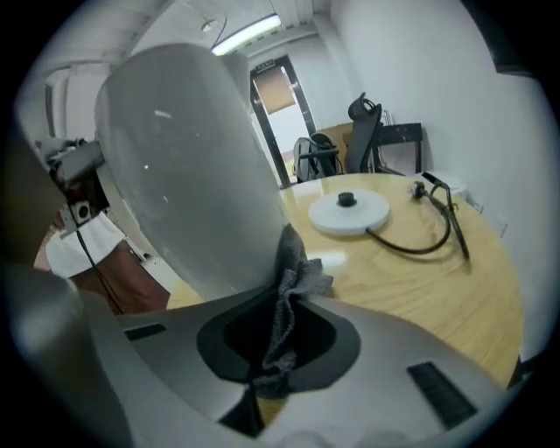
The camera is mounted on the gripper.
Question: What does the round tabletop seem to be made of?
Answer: The tabletop seems to be made of light-coloured wood or a wood-look material.

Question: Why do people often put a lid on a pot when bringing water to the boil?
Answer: A lid keeps heat and steam in, so the water boils sooner.

Question: The spot at pixel <312, 106> is how far from the camera?
Answer: Estimated at 163.5 centimeters.

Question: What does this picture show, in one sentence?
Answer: A wide-angle view shows a gripper with a dark grey cloth in front of a large pale, smooth object and a wooden table, with chairs and a door further back in the room.

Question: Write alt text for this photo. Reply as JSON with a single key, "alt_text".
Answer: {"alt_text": "Fisheye view from a gripper holding a dark grey cloth near a wooden table, with chairs and a doorway in the background."}

